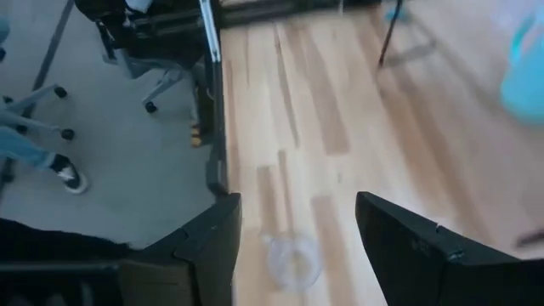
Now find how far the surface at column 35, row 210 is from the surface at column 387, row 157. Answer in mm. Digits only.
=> 1804
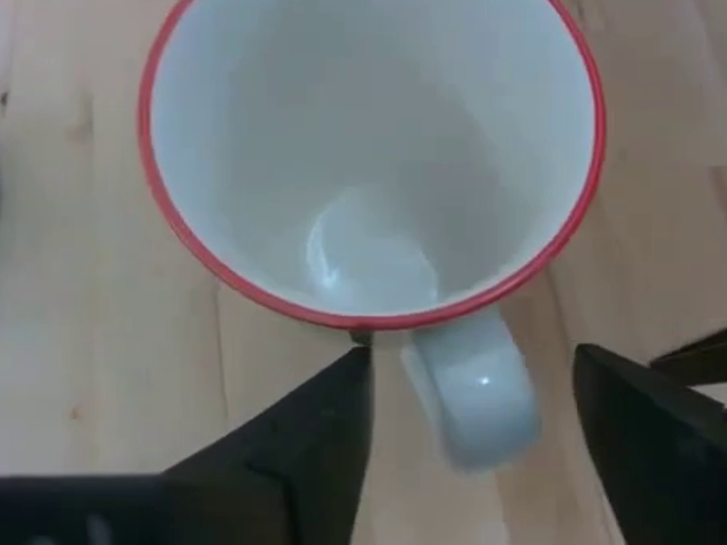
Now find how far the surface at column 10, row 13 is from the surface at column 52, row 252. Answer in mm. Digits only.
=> 110
